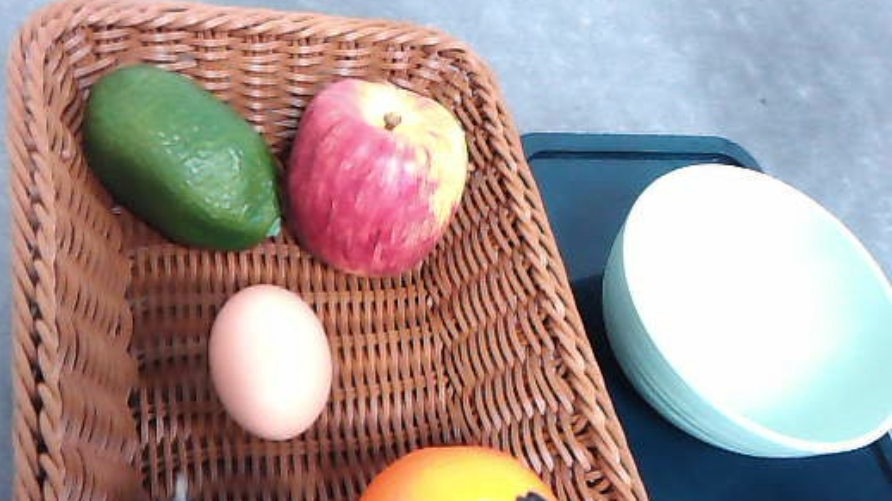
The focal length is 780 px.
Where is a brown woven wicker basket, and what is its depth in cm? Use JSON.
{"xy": [465, 350], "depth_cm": 32.8}
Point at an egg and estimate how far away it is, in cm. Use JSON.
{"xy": [269, 358], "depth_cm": 27.1}
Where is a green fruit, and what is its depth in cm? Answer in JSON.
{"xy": [171, 150], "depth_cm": 28.5}
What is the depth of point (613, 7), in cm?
50.4
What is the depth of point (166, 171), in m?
0.287
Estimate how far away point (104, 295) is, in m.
0.288
